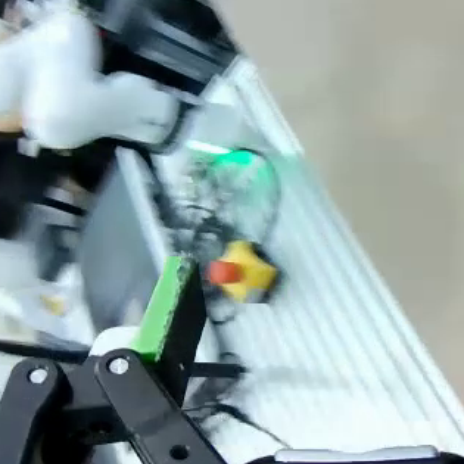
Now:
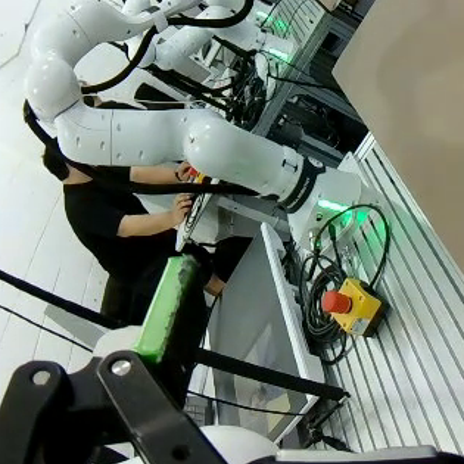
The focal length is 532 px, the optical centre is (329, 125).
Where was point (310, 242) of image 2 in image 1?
[188, 188]
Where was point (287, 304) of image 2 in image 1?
[165, 250]
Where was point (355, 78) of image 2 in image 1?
[238, 5]
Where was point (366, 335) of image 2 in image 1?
[260, 302]
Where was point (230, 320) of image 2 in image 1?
[99, 259]
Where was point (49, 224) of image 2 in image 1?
out of view
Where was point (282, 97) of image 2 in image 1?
out of view
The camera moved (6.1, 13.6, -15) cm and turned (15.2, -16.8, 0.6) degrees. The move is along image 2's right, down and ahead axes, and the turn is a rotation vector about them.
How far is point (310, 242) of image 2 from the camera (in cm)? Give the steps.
In image 1: (188, 188)
Lens distortion: small
With the camera's turn undone = (188, 188) rotated by (-15.2, 16.8, -0.6) degrees = (345, 336)
Parallax in y = 336 − 242 = 94 px
Pixels from centre = 336 − 125 = 211 px
Depth = (focal length × move down − pixels from centre × move ahead) ÷ parallax = (532 × 13.6 − 211 × (-15)) ÷ 94 = (7235.2 − (-3165)) ÷ 94 = 10400.2 ÷ 94 = 110.6 cm
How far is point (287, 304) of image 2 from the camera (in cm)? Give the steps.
In image 1: (165, 250)
Lens distortion: too large to triangulate
Depth ≈ 112.4 cm
